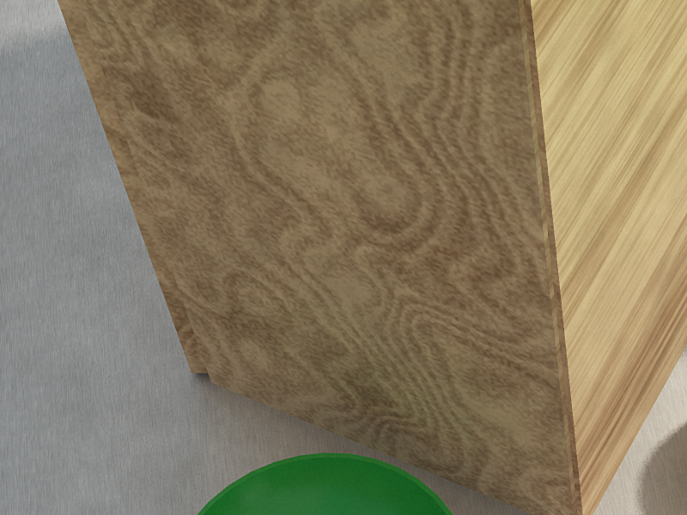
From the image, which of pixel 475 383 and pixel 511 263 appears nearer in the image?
pixel 511 263

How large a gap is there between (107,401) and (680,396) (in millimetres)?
348

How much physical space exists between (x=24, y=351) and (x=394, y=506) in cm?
27.9

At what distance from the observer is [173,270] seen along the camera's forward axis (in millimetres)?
1139

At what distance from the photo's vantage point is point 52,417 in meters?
1.229

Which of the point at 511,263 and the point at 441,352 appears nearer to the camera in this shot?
the point at 511,263

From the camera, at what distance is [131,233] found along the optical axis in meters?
1.312

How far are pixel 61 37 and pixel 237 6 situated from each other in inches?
21.87

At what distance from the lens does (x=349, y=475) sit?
1139 millimetres

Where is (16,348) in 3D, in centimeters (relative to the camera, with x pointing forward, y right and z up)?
(126.7, -20.7, -5.7)

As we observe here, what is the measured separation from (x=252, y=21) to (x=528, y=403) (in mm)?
267

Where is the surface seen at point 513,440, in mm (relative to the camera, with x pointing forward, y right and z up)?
(1082, 92, -99)

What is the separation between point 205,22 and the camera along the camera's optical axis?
92.9 cm

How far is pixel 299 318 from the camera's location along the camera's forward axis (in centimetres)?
110.4

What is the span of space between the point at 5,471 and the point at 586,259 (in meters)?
0.421

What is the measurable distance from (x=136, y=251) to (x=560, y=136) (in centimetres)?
48.0

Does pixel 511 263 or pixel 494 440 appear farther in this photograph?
pixel 494 440

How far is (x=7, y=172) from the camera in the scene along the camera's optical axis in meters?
1.362

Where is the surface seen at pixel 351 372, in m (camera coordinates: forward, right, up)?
(1.121, 0.005, -0.065)

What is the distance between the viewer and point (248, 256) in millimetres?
1079

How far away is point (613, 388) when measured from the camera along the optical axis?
3.563 feet
